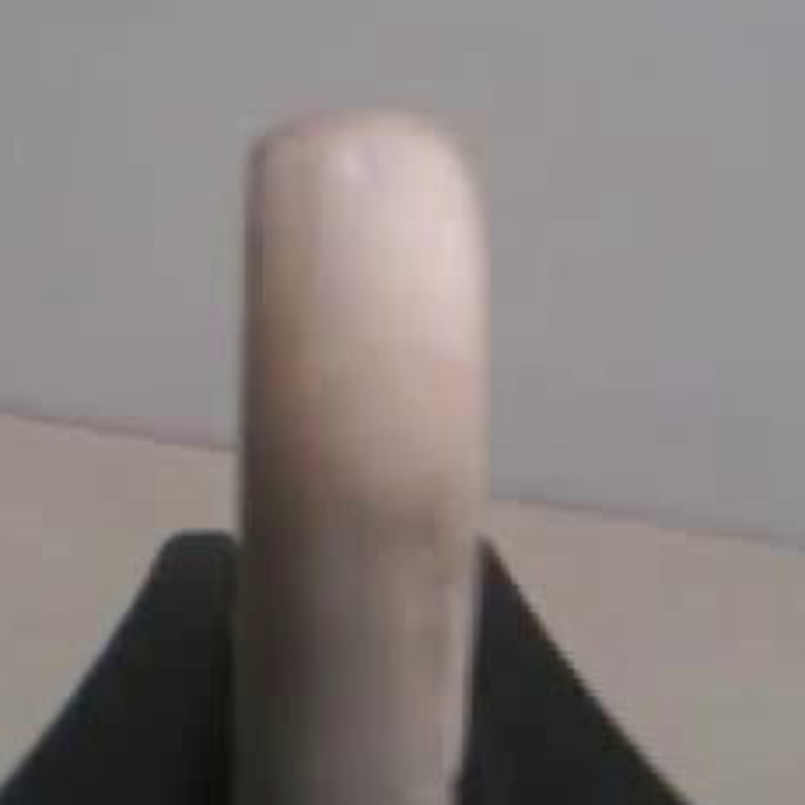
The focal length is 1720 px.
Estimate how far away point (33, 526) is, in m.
0.497
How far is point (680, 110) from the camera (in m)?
0.431
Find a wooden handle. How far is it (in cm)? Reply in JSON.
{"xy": [365, 250], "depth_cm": 8.1}
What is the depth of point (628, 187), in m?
0.445
